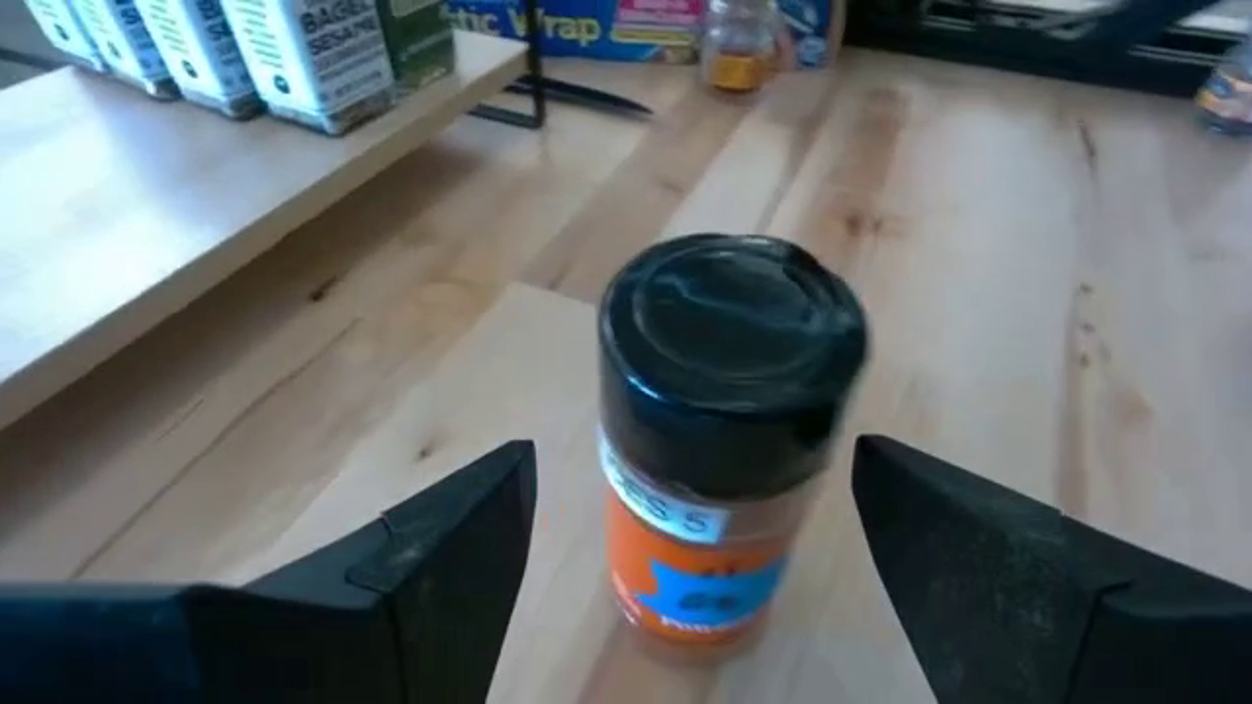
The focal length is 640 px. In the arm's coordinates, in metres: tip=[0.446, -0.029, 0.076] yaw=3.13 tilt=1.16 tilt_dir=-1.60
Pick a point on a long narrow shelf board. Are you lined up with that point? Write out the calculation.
Long narrow shelf board: pixel (153, 192)
Spot straight below the gripper: (689, 468)
Error right in the image ≈ -0.189 m
Error up in the image ≈ 0.147 m
Image right, in the arm's axes = (cos(yaw), sin(yaw)) = (cos(3.13), sin(3.13)) = (-1.000, 0.012)
Image up, in the arm's axes = (-sin(yaw), cos(yaw)) = (-0.012, -1.000)
Move = error right × image right + error up × image up = -0.189 × (-1.000, 0.012) + 0.147 × (-0.012, -1.000) = (0.187, -0.149) m
New position = tip + move = (0.446, -0.029) + (0.187, -0.149) = (0.633, -0.178) m
Distance to move = √(0.187² + (-0.149)²) = 0.239 m
Lined up (within 0.02 m)? 0.239 ≥ 0.02, so no
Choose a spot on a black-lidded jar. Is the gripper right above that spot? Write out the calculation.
Black-lidded jar: pixel (732, 321)
Spot straight below the gripper: (689, 468)
Error right in the image ≈ 0.006 m
Error up in the image ≈ 0.015 m
Image right, in the arm's axes = (cos(yaw), sin(yaw)) = (cos(3.13), sin(3.13)) = (-1.000, 0.012)
Image up, in the arm's axes = (-sin(yaw), cos(yaw)) = (-0.012, -1.000)
Move = error right × image right + error up × image up = 0.006 × (-1.000, 0.012) + 0.015 × (-0.012, -1.000) = (-0.006, -0.015) m
New position = tip + move = (0.446, -0.029) + (-0.006, -0.015) = (0.440, -0.044) m
Distance to move = √((-0.006)² + (-0.015)²) = 0.016 m
Lined up (within 0.02 m)? 0.016 < 0.02, so yes
